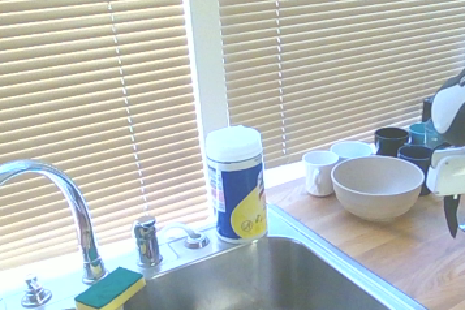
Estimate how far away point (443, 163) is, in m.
0.855
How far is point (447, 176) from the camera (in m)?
0.867
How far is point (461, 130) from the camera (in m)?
0.713
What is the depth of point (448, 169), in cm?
86.2
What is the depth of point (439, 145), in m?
0.857
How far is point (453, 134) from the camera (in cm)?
72.4
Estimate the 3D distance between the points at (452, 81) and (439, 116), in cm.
5.2
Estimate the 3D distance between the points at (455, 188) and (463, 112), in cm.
22.5
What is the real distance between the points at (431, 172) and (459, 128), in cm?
17.6
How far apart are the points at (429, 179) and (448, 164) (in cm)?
4.3
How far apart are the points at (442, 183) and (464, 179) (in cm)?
3.9
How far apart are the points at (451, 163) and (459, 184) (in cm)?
4.5
